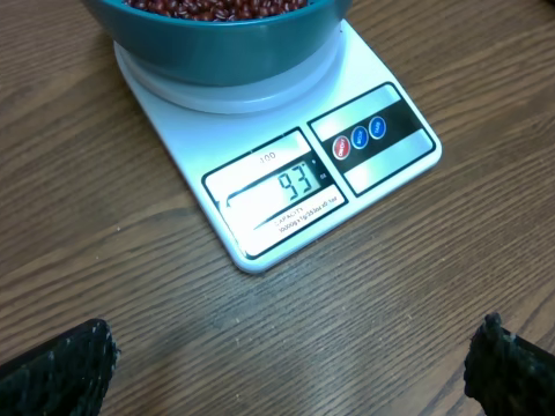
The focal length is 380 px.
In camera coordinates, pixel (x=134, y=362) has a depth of 0.197 meters.
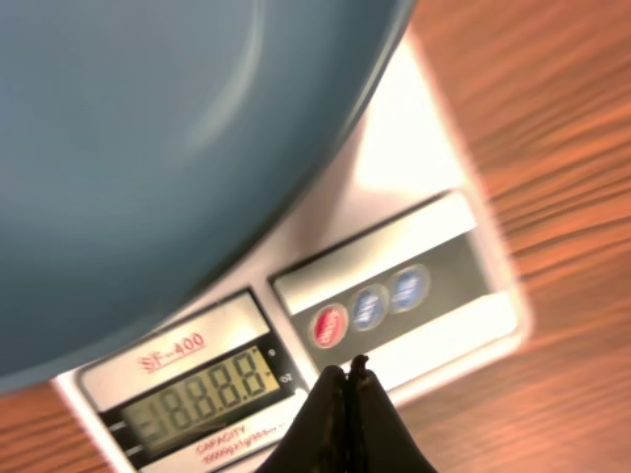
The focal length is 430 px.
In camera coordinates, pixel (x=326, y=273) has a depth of 0.139 meters.
